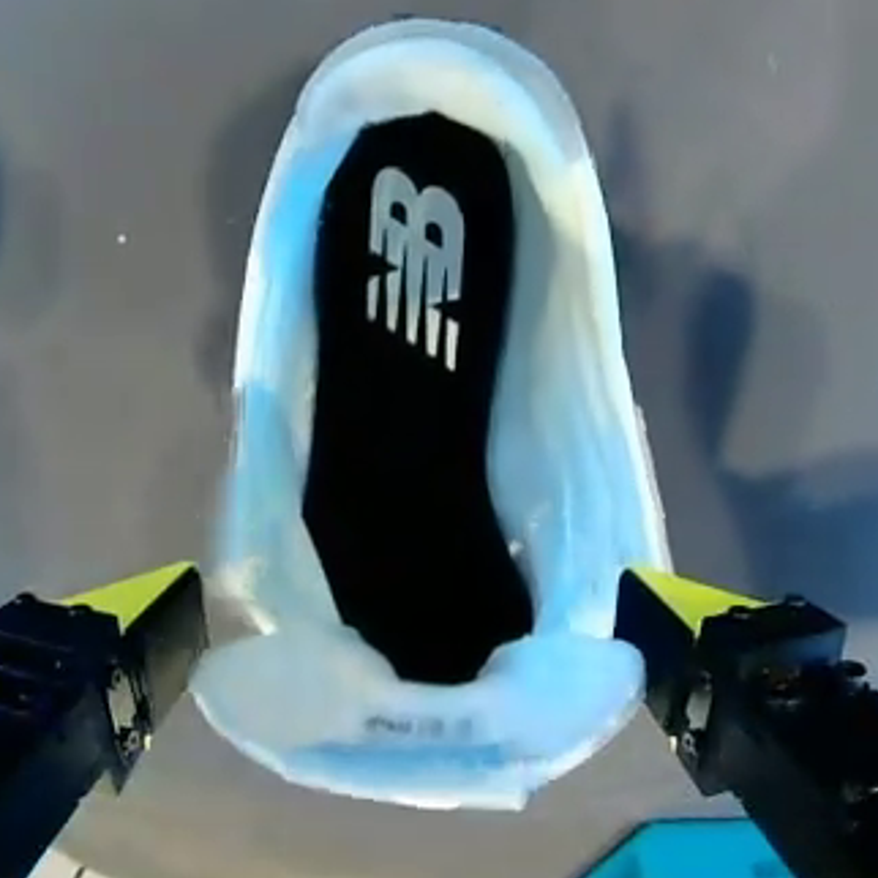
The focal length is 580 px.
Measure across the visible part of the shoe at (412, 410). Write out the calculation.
Real size ≈ 9.8 cm
Edges: (235, 389), (641, 439)
Size in the image = √((641 - 235)² + (439 - 389)²) = 409 px
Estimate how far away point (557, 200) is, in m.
0.118
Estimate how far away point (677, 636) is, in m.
0.078
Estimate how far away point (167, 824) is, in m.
0.281
